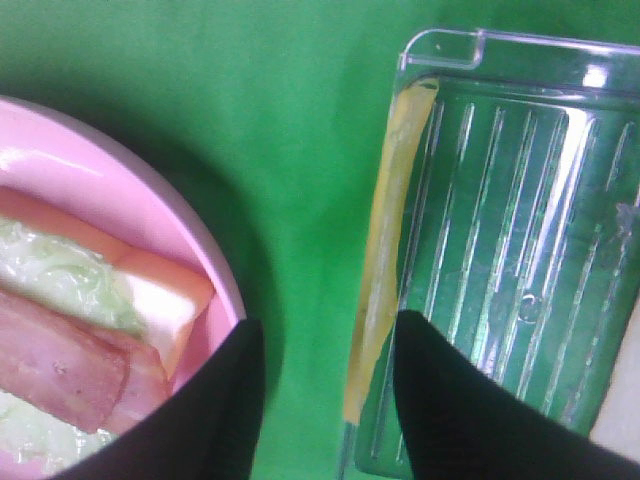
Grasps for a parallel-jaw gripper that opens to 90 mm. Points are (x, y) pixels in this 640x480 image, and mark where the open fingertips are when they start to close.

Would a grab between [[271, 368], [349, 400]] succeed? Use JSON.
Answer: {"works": false, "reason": "slips"}

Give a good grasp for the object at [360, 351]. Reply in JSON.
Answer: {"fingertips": [[331, 191], [423, 223]]}

